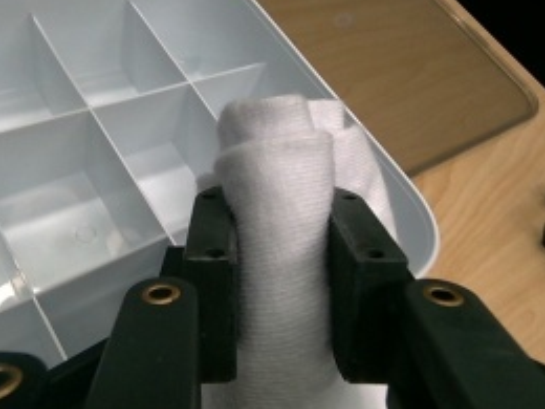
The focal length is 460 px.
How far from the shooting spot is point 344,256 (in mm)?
84

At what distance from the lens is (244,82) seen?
11.50 inches

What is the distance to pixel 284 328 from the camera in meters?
0.089

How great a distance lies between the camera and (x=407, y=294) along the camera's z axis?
74 millimetres

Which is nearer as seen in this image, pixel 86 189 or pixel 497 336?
pixel 497 336

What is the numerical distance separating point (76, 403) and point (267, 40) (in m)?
0.259

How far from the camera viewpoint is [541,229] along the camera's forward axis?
1.404ft

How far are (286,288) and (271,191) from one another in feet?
0.063

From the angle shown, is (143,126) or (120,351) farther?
(143,126)

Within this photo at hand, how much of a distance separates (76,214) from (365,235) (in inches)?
8.82

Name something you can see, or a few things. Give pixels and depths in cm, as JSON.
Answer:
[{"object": "rolled white cloth", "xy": [290, 206], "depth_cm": 9.2}]

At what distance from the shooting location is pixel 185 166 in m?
0.309

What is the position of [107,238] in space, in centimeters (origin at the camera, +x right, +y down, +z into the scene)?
(-9.8, 2.0, 26.4)

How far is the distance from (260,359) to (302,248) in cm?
2.3

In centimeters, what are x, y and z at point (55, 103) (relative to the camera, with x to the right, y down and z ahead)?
(-13.8, -6.4, 27.6)

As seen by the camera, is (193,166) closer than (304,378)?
No

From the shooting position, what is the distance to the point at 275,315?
3.50 inches

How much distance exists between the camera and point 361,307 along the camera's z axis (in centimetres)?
8.0
